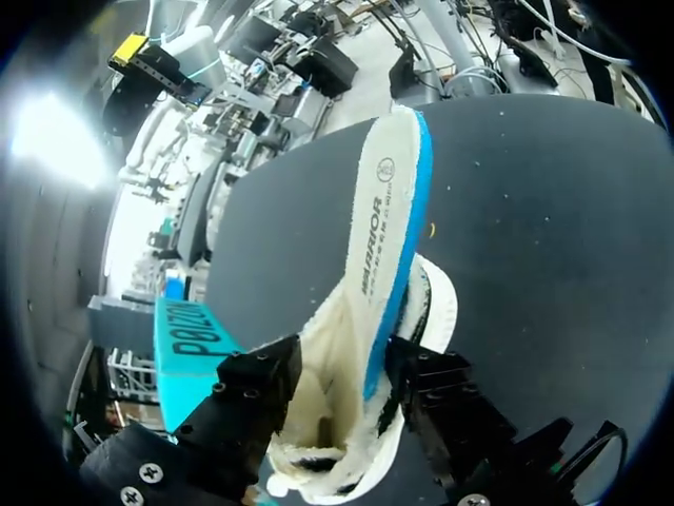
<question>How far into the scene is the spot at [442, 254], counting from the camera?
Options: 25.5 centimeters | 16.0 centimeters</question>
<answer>16.0 centimeters</answer>
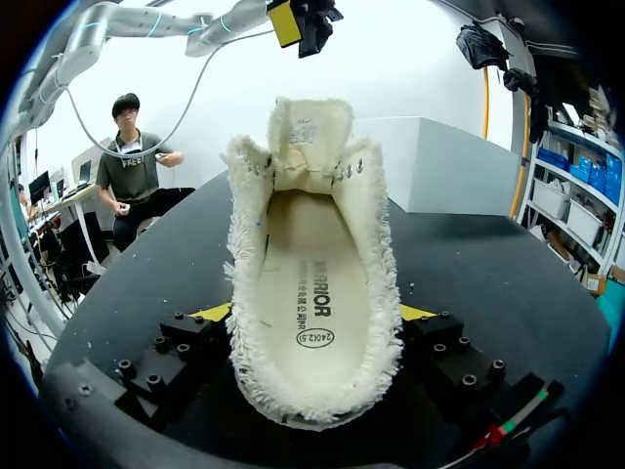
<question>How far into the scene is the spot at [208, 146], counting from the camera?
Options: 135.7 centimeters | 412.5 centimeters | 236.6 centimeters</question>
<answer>135.7 centimeters</answer>
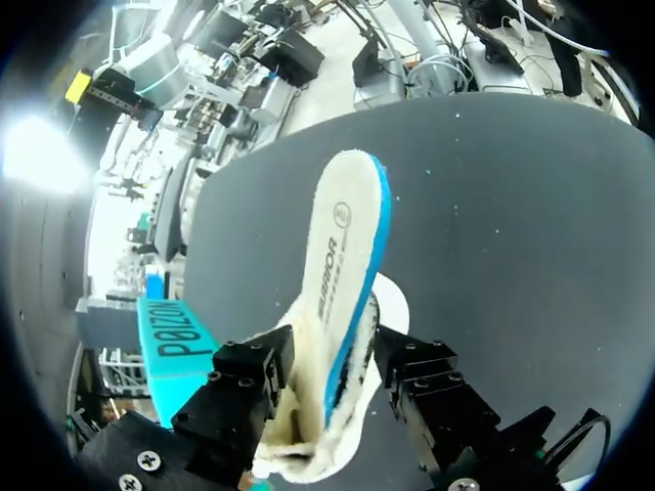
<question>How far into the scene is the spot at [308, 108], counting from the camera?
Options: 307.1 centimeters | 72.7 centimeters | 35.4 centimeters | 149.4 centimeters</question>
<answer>149.4 centimeters</answer>
